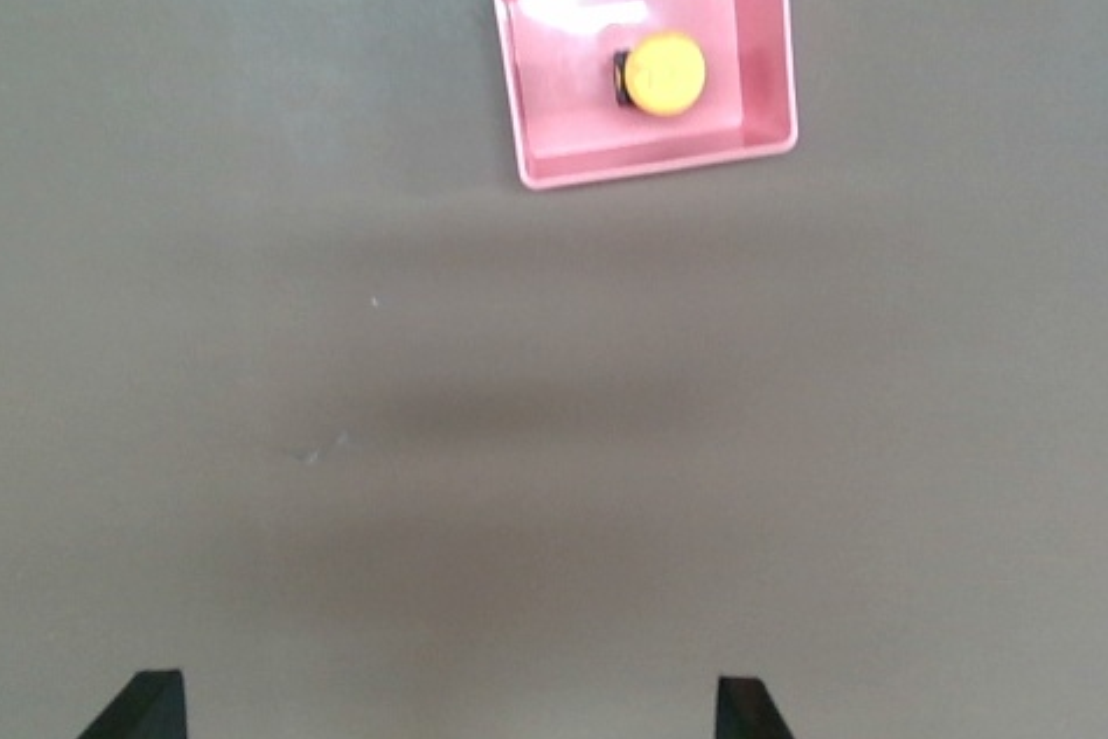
the yellow button at [661, 75] - width	40mm
depth of the pink-red box at [773, 40]	462mm
the yellow button at [661, 75] depth	439mm
the pink-red box at [773, 40] / the yellow button at [661, 75] distance	70mm
